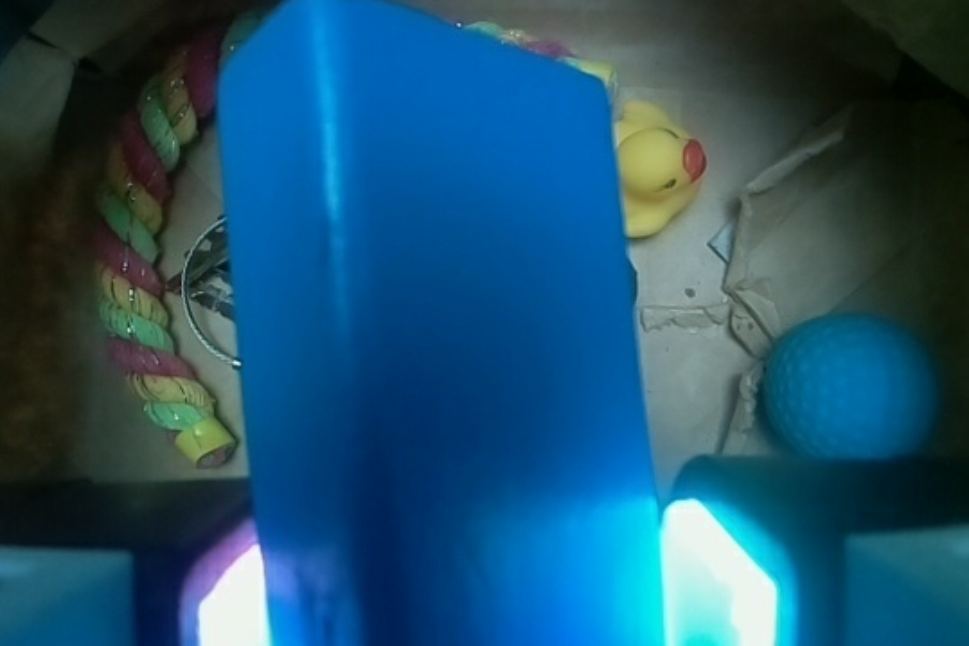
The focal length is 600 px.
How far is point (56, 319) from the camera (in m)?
0.172
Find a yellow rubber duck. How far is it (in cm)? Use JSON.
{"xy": [653, 170], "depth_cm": 14.1}
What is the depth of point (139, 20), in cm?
14.6
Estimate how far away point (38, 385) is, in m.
0.166
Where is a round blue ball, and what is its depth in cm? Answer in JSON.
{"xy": [851, 385], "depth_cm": 13.6}
